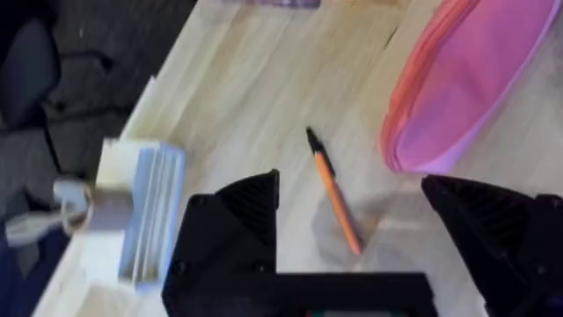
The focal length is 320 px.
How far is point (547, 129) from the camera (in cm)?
29.3
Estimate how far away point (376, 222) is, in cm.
33.8
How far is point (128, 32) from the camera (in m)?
1.990
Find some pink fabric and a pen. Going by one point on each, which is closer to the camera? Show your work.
Pink fabric: pixel (484, 54), depth ≈ 27.3 cm
Pen: pixel (323, 164), depth ≈ 36.6 cm
Depths: 27.3 < 36.6
Closer to the camera: pink fabric
